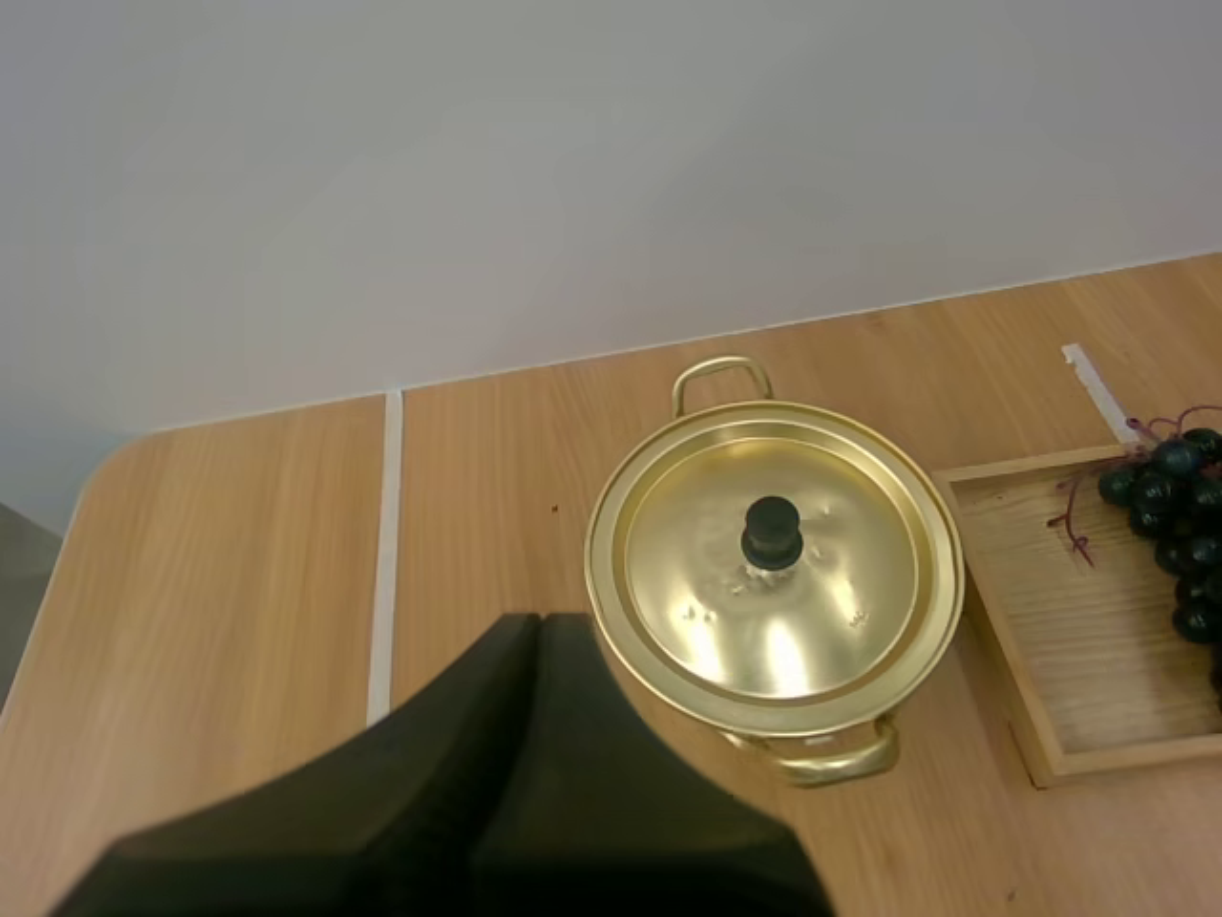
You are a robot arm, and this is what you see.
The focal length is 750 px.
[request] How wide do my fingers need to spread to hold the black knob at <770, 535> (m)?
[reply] Around 0.025 metres across.
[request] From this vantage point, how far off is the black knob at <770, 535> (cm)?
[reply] I'd estimate 31.8 centimetres.
